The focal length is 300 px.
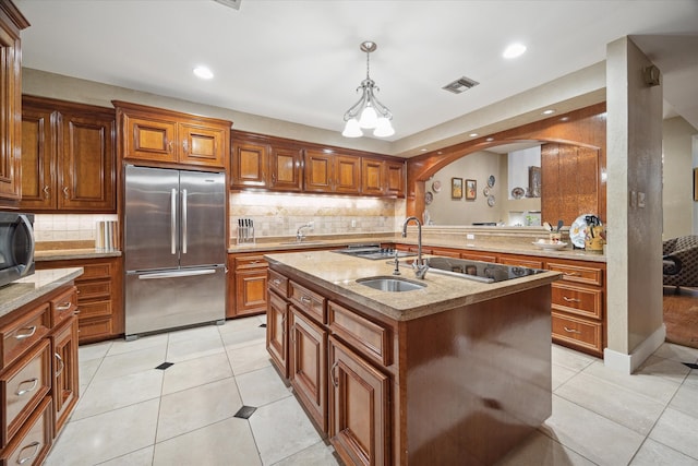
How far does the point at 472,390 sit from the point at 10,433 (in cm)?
184

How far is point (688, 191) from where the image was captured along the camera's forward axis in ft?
16.0

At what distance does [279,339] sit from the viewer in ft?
7.30

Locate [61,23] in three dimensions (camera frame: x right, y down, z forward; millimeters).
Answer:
(-2113, -1539, 2170)

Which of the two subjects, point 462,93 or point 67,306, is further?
point 462,93

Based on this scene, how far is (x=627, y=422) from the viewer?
1741 millimetres

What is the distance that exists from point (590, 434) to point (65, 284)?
3086 mm

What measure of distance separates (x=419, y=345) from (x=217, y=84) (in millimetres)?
3276

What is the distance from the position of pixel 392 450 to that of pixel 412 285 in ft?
2.21

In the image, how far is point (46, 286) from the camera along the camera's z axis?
140cm

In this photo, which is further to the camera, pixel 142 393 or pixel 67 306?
pixel 142 393

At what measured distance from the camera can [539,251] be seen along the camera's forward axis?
115 inches

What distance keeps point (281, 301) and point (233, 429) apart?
782 mm

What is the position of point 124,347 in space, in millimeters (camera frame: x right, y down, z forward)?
(-2156, 1102, 2840)

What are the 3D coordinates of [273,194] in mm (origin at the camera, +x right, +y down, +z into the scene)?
(-1115, -562, 4344)

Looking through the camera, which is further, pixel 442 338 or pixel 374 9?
pixel 374 9

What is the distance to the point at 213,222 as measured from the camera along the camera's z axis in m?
3.38

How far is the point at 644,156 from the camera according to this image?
2506 mm

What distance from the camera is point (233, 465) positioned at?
4.75 feet

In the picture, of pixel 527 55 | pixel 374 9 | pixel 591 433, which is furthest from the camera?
pixel 527 55

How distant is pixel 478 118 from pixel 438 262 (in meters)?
2.65

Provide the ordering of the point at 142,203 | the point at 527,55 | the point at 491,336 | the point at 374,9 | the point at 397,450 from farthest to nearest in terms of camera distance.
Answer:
the point at 142,203 > the point at 527,55 > the point at 374,9 > the point at 491,336 > the point at 397,450

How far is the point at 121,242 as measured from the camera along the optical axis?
301cm
